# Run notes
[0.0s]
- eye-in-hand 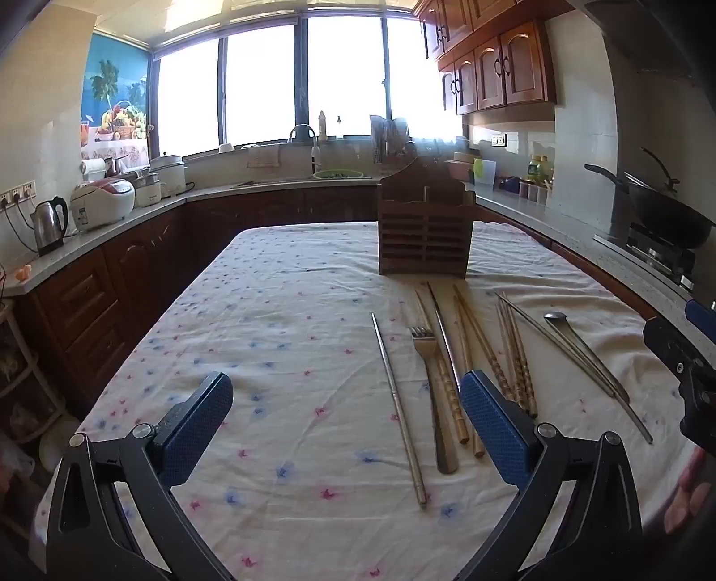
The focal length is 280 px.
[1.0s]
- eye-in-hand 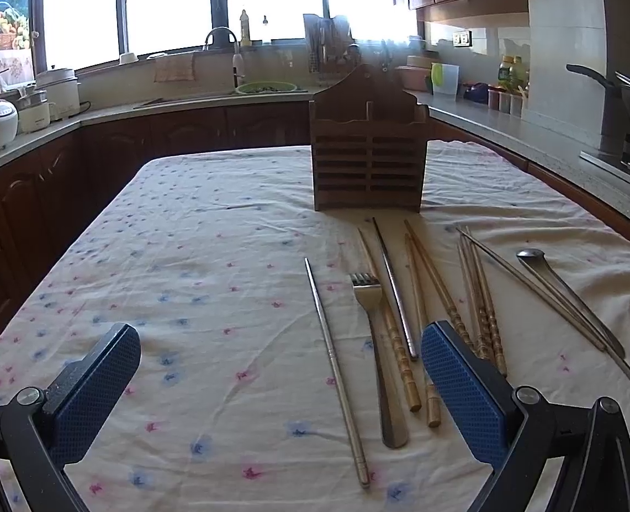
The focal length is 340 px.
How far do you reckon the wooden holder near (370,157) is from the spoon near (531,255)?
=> Approximately 230 mm
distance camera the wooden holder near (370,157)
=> Approximately 406 mm
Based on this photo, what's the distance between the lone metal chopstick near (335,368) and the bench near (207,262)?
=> Approximately 180 mm
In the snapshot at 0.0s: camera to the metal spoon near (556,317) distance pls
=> Approximately 295 mm
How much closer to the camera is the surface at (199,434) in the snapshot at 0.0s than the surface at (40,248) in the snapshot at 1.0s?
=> 912 mm
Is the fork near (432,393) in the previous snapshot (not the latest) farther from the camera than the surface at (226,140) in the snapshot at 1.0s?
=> No
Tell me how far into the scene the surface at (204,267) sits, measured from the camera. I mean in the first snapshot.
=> Approximately 1569 mm
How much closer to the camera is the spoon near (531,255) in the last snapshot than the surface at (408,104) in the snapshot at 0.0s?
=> 1462 mm
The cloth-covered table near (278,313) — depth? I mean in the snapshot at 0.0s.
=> Approximately 336 mm
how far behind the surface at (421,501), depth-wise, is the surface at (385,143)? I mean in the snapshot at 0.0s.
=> Approximately 1467 mm
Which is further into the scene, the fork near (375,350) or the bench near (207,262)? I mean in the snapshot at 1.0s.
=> The bench
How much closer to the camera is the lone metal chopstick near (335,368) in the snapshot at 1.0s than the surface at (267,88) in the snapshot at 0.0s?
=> 1476 mm
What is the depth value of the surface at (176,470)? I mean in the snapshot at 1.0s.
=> Approximately 151 mm
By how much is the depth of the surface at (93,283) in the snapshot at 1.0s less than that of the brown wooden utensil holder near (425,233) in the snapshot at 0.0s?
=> 105 mm
